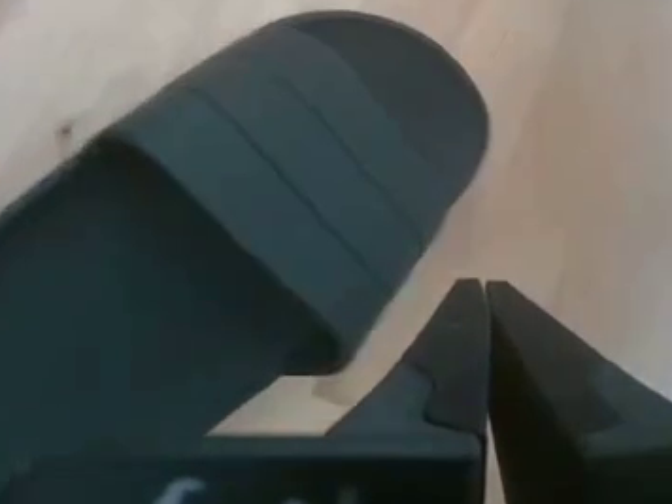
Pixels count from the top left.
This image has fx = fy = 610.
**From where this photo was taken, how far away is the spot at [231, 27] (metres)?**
0.216 m

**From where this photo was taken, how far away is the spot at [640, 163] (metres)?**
0.294 m

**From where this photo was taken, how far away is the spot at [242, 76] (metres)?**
0.163 m

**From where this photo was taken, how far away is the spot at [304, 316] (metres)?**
0.166 m

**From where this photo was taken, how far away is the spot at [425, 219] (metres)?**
0.180 m

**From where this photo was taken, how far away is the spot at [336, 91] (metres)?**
0.172 m

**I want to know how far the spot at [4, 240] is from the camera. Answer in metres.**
0.170 m

